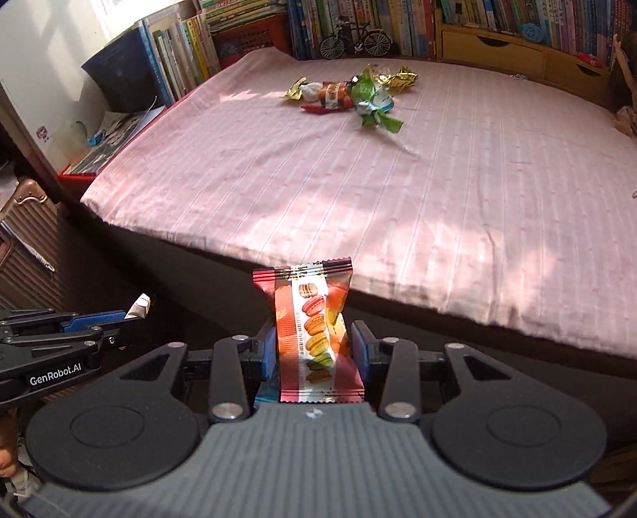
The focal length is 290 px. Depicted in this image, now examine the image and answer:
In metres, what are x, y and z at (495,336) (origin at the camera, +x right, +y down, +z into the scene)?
(0.145, 0.066, 0.199)

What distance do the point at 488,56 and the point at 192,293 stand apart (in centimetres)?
91.9

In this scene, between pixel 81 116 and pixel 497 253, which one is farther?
pixel 81 116

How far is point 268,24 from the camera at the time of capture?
1.864ft

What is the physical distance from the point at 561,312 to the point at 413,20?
66.7 cm

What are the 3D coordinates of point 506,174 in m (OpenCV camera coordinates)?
(0.218, -0.090, 0.277)

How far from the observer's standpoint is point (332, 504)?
0.109 ft

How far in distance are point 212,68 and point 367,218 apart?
2.287 ft

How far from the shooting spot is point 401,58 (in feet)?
1.853

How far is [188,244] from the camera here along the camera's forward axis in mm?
313

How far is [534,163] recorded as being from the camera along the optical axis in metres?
0.279

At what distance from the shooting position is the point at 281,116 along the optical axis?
0.439 m

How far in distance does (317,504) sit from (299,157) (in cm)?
35.9

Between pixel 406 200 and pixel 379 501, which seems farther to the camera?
pixel 406 200

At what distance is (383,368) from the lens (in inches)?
3.46

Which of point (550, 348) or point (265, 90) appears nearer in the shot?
point (550, 348)

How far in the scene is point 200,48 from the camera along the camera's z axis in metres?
0.602

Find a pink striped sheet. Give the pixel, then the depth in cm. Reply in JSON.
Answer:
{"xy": [358, 191], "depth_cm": 30.1}
